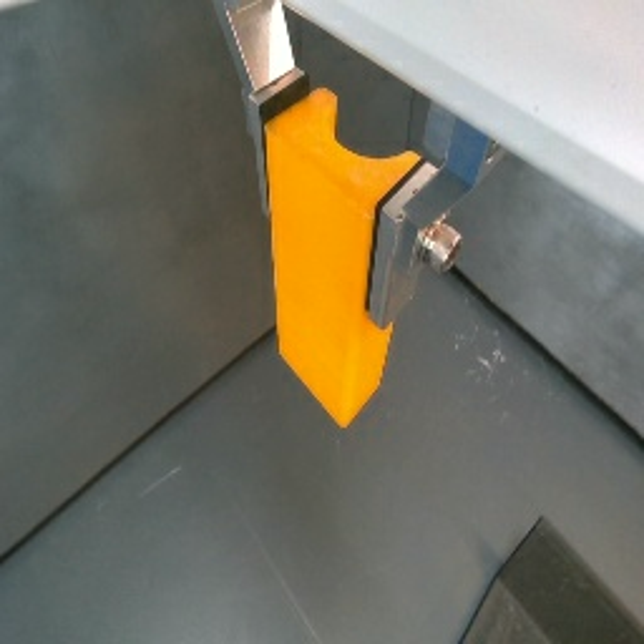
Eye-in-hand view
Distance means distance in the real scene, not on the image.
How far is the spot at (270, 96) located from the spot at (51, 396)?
8.2 inches

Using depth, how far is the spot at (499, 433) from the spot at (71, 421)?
11.9 inches

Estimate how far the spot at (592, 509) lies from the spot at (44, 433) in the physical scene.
14.6 inches

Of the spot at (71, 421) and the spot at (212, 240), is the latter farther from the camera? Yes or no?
Yes

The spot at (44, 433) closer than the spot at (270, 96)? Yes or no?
No

